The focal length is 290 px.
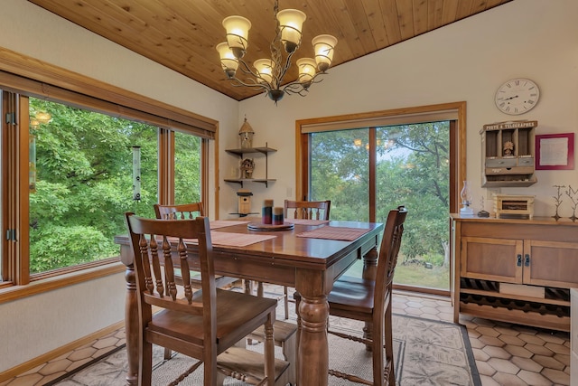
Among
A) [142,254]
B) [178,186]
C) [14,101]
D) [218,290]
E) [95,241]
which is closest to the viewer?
[142,254]

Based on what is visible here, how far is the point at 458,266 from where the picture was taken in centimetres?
242

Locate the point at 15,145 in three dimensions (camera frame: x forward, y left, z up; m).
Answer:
(1.84, 1.71, 0.29)

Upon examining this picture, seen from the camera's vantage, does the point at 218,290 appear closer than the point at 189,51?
Yes

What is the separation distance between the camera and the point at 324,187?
139 inches

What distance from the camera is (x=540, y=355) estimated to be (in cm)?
197

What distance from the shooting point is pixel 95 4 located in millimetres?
1907

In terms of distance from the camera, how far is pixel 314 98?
3.44 meters

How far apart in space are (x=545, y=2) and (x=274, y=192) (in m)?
3.12

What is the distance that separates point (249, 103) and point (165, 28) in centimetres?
158

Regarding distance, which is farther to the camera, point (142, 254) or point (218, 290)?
point (218, 290)

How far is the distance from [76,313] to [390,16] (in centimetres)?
341

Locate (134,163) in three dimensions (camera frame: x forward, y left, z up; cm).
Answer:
(263, 139, 27)

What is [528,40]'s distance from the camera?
258cm

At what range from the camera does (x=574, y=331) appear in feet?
4.93

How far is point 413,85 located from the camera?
2.99 metres

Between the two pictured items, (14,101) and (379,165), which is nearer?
(14,101)

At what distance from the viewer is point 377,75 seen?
3.14m

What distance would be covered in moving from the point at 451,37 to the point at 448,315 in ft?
8.52

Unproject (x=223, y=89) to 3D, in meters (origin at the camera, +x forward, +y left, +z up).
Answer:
(3.46, 0.77, 1.21)

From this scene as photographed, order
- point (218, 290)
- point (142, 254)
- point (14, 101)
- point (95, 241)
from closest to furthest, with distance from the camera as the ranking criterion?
point (142, 254), point (218, 290), point (14, 101), point (95, 241)

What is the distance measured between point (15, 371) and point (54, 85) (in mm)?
1777

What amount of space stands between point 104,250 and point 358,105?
9.23ft
